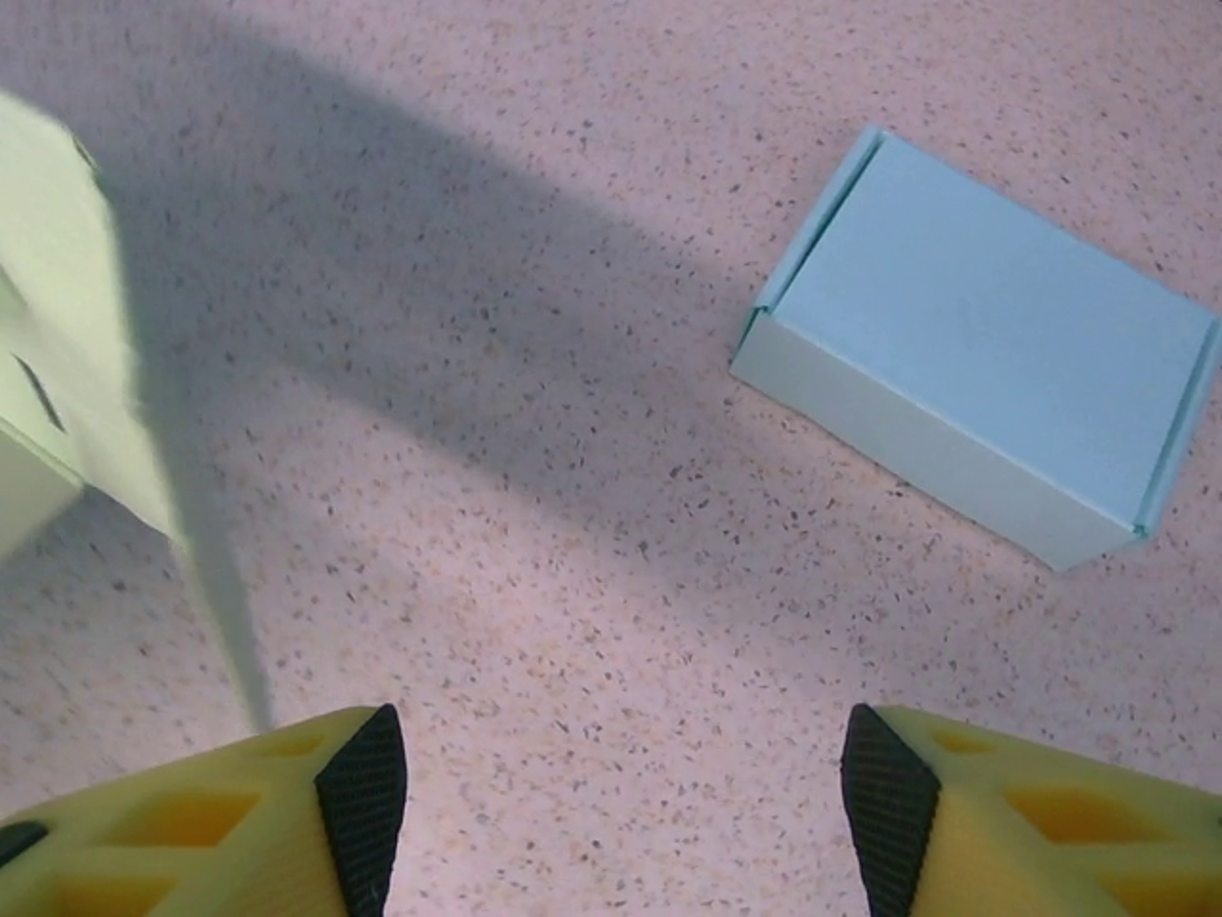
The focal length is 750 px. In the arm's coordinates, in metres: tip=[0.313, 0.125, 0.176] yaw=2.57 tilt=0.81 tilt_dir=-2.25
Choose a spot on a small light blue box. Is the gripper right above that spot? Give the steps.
Small light blue box: at (999, 362)
Spot straight below the gripper: (570, 741)
Error right in the image ≈ 0.147 m
Error up in the image ≈ 0.124 m
Image right, in the arm's axes = (cos(yaw), sin(yaw)) = (cos(2.57), sin(2.57)) = (-0.841, 0.541)
Image up, in the arm's axes = (-sin(yaw), cos(yaw)) = (-0.541, -0.841)
Move = error right × image right + error up × image up = 0.147 × (-0.841, 0.541) + 0.124 × (-0.541, -0.841) = (-0.191, -0.025) m
New position = tip + move = (0.313, 0.125) + (-0.191, -0.025) = (0.122, 0.100) m
Length of the move = √((-0.191)² + (-0.025)²) = 0.193 m
Lined up (within 0.02 m)? 0.193 ≥ 0.02, so no
